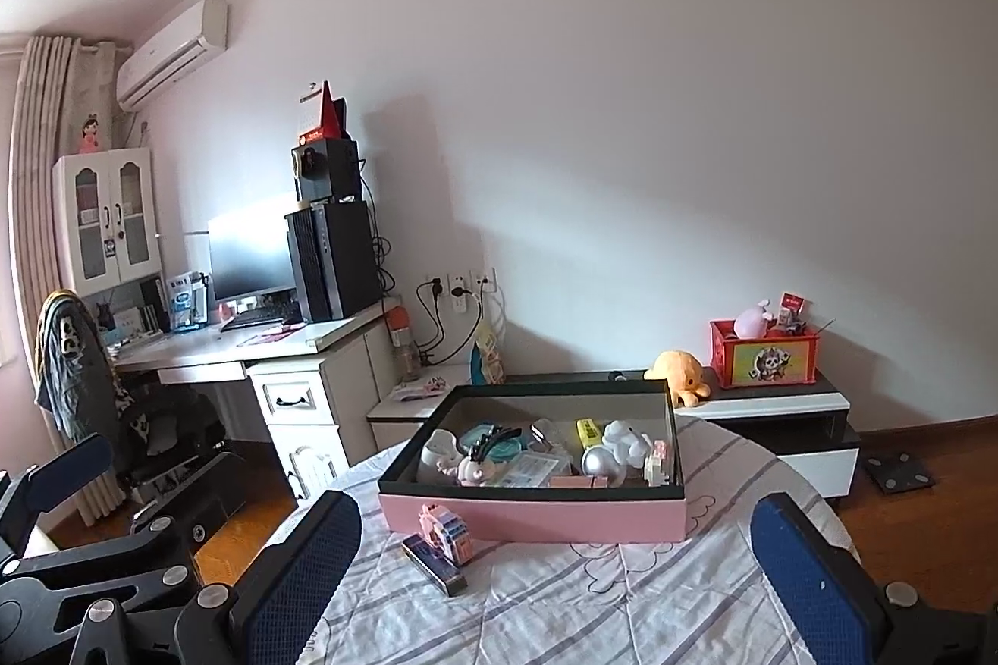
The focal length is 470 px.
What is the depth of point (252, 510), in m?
1.582
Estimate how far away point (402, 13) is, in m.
1.302
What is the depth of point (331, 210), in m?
1.262
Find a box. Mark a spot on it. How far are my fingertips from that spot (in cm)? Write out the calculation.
Where the fingertips would meet: pixel (555, 494), depth ≈ 12.9 cm
Box: pixel (630, 514), depth ≈ 37.2 cm
Ahead = object depth - fingertip depth = 37.2 - 12.9 = 24.3 cm
Right of the fingertips ≈ 6.4 cm
Down from the fingertips ≈ 8.7 cm
Straight-line distance = √(ahead² + right² + down²) = √(24.3² + 6.4² + 8.7²) = 26.6 cm
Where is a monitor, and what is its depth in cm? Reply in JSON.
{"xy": [251, 257], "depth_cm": 150.7}
